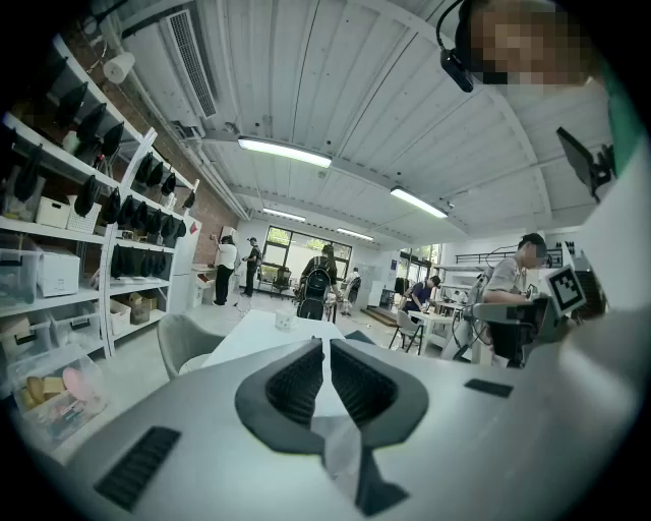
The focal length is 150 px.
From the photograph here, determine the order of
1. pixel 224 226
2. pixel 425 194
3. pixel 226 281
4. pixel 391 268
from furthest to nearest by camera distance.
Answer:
pixel 391 268 > pixel 224 226 > pixel 226 281 > pixel 425 194

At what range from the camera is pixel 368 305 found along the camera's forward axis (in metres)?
5.484

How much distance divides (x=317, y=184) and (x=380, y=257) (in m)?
3.491

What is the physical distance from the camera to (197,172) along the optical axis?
8.014ft

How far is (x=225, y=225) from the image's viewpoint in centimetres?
461.1

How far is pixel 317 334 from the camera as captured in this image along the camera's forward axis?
87.1 cm

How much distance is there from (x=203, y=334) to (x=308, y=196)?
3.874 metres

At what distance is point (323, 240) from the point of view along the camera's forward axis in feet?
17.654

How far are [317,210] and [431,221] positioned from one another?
312.4 centimetres

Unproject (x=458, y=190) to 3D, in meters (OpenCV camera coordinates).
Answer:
(2.310, -1.223, 2.019)

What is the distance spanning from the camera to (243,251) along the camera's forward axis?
16.932 ft

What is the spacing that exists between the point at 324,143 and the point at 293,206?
8.013 feet

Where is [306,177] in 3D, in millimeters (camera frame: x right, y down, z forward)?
(-386, -1786, 3017)

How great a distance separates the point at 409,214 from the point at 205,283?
15.787ft

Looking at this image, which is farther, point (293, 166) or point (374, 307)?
point (374, 307)

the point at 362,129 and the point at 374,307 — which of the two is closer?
the point at 362,129

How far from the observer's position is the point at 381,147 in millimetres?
1770

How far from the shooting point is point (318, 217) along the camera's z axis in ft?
16.299

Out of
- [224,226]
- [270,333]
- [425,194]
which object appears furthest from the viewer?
[224,226]

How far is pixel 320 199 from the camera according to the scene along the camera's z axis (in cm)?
394.3

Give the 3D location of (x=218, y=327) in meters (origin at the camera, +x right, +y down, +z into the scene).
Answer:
(-1.802, 1.117, 2.173)

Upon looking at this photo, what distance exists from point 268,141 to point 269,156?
1.020 meters

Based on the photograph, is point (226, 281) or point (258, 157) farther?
point (226, 281)
